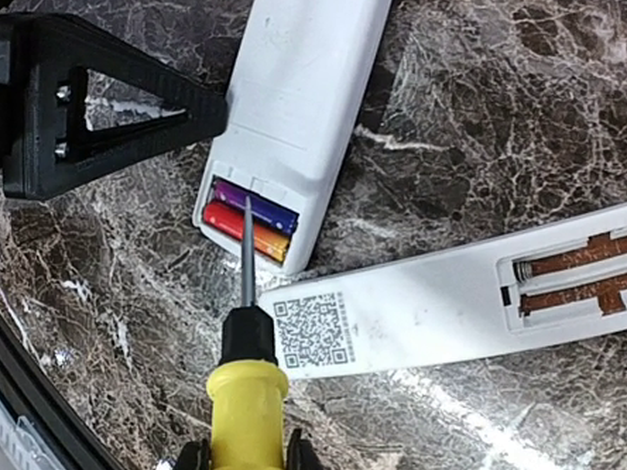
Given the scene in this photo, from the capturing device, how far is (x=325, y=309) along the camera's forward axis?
166 mm

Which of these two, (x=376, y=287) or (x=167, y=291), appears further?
(x=167, y=291)

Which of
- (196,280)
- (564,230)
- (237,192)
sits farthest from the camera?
(196,280)

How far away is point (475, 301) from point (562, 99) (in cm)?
7.3

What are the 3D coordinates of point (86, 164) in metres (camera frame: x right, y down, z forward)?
(-0.082, -0.026, 0.161)

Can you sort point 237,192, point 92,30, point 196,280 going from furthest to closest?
1. point 196,280
2. point 237,192
3. point 92,30

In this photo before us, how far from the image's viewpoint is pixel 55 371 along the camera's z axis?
28.3 centimetres

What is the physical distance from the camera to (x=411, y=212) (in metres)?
0.17

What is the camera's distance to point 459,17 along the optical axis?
0.515 ft

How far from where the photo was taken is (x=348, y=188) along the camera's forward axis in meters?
0.18

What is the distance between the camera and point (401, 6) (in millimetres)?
166

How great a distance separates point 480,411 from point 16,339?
1.035 ft

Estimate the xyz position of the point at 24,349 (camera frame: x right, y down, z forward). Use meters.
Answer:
(-0.208, 0.086, 0.302)

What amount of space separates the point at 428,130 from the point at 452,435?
0.369 feet

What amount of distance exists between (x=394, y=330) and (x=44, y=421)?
28.3 centimetres

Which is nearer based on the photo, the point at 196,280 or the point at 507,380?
the point at 507,380

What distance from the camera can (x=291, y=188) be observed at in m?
0.17

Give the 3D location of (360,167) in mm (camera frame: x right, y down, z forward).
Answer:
(18, -25, 180)

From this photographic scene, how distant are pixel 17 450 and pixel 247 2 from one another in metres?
0.38

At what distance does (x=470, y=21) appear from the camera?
15.5 centimetres

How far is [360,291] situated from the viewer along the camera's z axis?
160 millimetres

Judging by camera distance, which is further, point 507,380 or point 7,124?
point 507,380

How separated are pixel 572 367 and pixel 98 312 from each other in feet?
0.78
